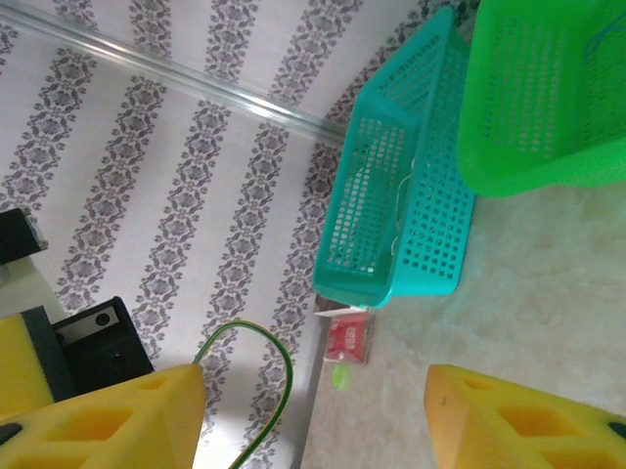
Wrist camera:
Given the gripper's current pointing direction, how far ahead of the fingertips is the green basket at <544, 112>, in millimeters? -> 298
In this picture, the green basket at <544, 112> is left of the gripper or right? -> right
Vertical offset of the green basket at <544, 112> w.r.t. gripper axis, tool frame. Measure in millimeters. -> 24 up
